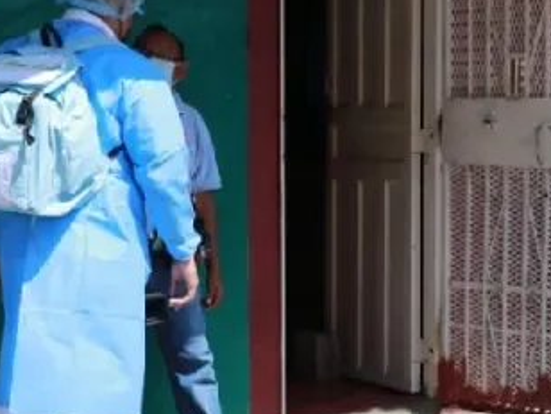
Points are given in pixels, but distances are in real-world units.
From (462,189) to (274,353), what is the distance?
126 cm

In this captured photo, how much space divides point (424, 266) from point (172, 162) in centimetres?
258

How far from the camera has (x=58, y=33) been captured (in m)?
4.90

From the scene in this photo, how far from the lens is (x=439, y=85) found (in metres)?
7.02

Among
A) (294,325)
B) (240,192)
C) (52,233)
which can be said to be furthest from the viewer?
(294,325)

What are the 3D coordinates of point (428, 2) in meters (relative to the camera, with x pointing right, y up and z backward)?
(0.71, 0.95, -7.02)

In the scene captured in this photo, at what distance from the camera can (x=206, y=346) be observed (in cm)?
572

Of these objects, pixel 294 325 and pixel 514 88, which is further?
pixel 294 325

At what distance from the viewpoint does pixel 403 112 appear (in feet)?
23.3

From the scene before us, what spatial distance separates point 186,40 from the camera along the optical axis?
6.00 m

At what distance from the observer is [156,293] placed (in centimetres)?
536

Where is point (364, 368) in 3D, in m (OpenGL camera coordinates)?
(0.43, -0.79, -7.43)

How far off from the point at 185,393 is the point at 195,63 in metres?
1.30

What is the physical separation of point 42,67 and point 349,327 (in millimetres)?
3199

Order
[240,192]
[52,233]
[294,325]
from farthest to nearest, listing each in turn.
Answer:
1. [294,325]
2. [240,192]
3. [52,233]

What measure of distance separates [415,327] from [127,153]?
2.68 metres

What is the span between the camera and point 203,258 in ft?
19.0

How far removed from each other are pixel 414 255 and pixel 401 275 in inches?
5.3

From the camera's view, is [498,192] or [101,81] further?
[498,192]

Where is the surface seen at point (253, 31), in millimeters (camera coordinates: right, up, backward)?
(-88, 712, -6208)

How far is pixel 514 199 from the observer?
6.72 meters

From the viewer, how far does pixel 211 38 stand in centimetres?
607
